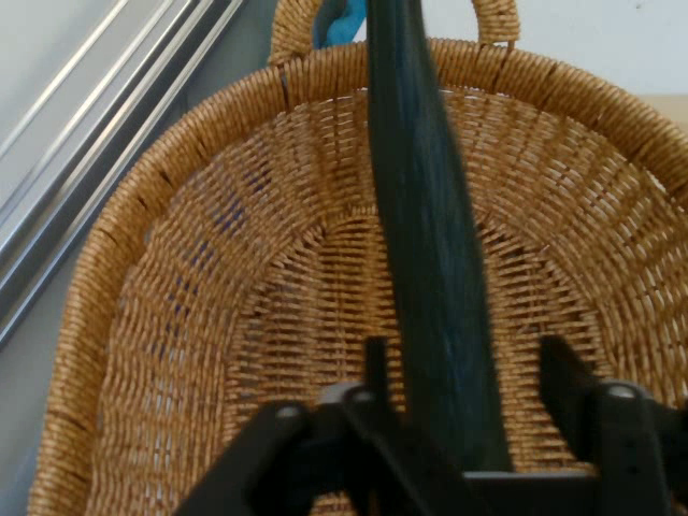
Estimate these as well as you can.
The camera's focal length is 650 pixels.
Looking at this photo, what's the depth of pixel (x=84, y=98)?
0.408 m, roughly.
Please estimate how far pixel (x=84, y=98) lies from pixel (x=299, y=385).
The distance is about 0.239 m.
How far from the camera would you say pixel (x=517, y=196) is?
Roughly 0.323 m.
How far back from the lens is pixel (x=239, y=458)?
I'd say 0.114 m.
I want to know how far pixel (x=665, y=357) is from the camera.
It's roughly 0.282 m from the lens.
